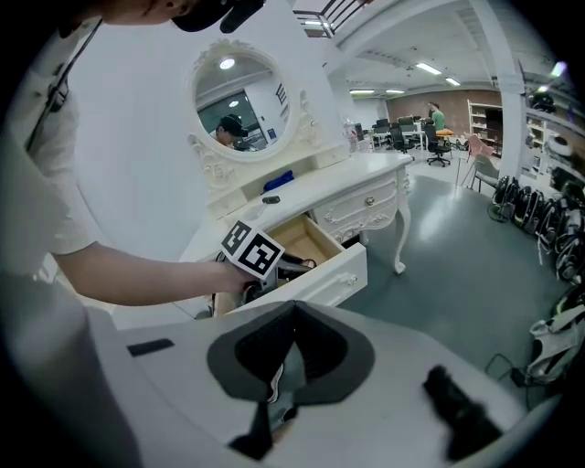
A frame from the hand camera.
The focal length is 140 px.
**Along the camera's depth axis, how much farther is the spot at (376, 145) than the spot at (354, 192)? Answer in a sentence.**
The gap is 391.6 cm.

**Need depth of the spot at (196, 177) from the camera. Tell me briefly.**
About 56.9 cm from the camera.

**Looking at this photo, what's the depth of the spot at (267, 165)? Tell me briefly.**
65.1 cm.

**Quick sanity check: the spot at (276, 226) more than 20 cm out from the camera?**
yes

